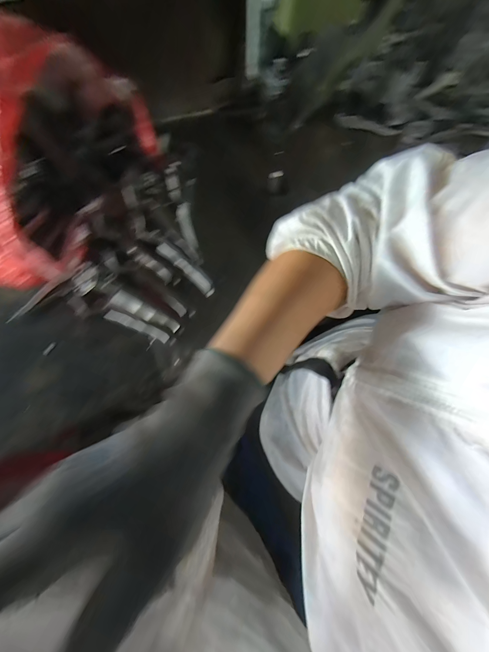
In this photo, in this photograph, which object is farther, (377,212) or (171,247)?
(171,247)

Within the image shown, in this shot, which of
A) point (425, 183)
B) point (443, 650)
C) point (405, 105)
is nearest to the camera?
point (443, 650)

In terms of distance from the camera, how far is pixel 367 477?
0.18 meters

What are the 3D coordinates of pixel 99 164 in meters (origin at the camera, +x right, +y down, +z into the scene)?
(-0.250, -0.279, 0.440)

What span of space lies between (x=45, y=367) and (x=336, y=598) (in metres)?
0.43

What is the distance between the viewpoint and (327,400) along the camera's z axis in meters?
0.31

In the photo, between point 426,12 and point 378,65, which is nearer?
point 378,65

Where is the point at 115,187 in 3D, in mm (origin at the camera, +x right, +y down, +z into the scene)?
(-234, -251, 461)

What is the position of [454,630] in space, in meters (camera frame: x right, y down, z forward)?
(0.103, 0.149, 0.124)

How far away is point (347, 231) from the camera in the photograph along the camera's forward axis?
0.19 metres

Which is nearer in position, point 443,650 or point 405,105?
point 443,650

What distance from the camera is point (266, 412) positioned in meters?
0.45

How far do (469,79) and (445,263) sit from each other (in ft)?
1.89

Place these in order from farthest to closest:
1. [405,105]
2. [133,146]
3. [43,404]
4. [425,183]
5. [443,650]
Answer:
1. [405,105]
2. [133,146]
3. [43,404]
4. [425,183]
5. [443,650]

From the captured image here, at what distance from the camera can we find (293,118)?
352 mm

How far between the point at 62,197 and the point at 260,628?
778mm

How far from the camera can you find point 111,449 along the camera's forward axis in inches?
5.00

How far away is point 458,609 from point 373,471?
0.223 ft

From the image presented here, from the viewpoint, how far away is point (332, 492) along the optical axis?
0.689 ft

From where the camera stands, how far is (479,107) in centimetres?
51.0

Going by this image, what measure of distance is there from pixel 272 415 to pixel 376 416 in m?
0.26

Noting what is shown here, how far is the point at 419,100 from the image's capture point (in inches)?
19.31

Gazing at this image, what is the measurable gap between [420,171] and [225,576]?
2.131ft
